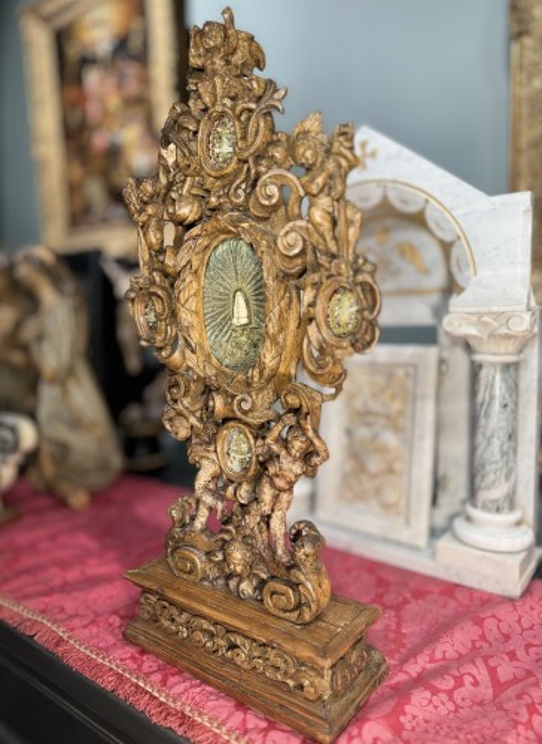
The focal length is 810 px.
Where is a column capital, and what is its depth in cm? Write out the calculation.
Location: (493, 332)
Edges: (444, 329), (533, 334)
Size in pixels = √((533 - 444)² + (334 - 329)²) = 89 px
True size ≈ 8.2 cm
Depth = focal length × true size / size in pixels = 810 × 8.2 / 89 = 74.6 cm
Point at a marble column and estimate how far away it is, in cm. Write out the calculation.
Location: (493, 427)
Edges: (493, 314), (493, 549)
Size in pixels = 549 - 314 = 235 px
True size ≈ 22.4 cm
Depth = focal length × true size / size in pixels = 810 × 22.4 / 235 = 77.2 cm
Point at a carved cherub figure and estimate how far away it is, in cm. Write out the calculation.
Location: (286, 470)
Edges: (277, 557), (301, 414)
Size in pixels = √((301 - 277)² + (557 - 414)²) = 145 px
True size ≈ 11.1 cm
Depth = focal length × true size / size in pixels = 810 × 11.1 / 145 = 62.0 cm
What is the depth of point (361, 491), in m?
0.879
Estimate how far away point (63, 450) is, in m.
1.076
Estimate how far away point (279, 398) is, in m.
0.629
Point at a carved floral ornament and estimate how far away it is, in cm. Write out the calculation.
Location: (250, 317)
Edges: (228, 9), (273, 612)
Size in pixels = √((273 - 228)² + (612 - 9)²) = 605 px
True size ≈ 47.3 cm
Depth = focal length × true size / size in pixels = 810 × 47.3 / 605 = 63.3 cm
